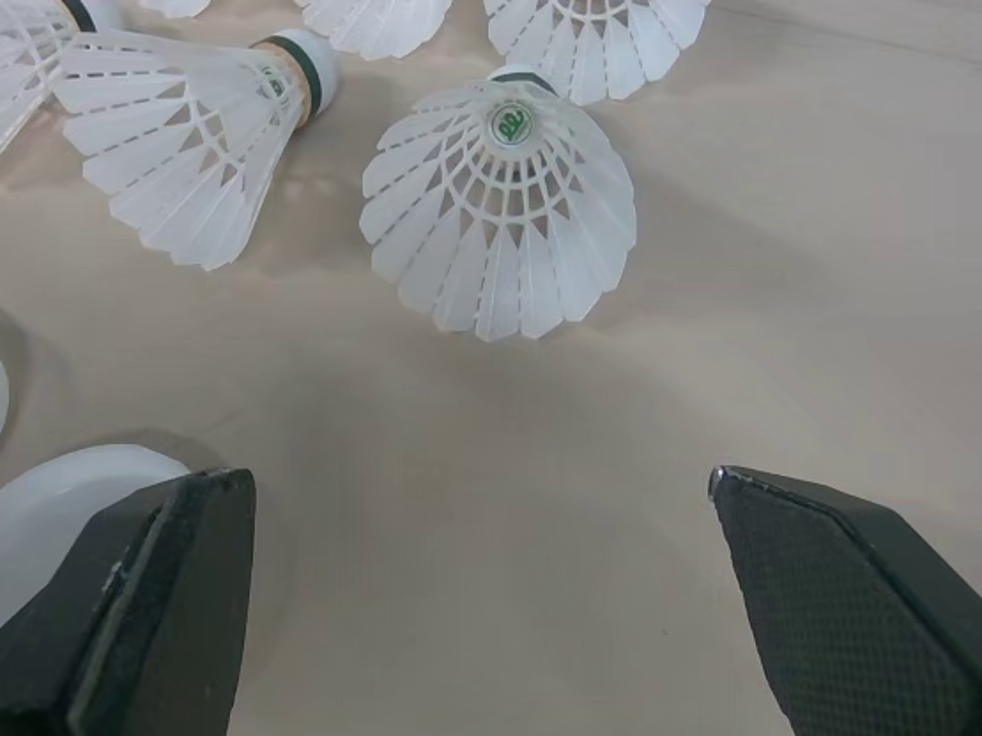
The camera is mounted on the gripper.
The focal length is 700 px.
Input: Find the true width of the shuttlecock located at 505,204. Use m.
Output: About 0.061 m across.
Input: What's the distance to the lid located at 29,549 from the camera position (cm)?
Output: It's roughly 13.6 cm from the lens.
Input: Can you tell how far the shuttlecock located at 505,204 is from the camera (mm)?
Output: Somewhere near 162 mm.
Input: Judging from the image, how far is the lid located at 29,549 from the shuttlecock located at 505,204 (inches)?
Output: Around 5.0 in, point to point.
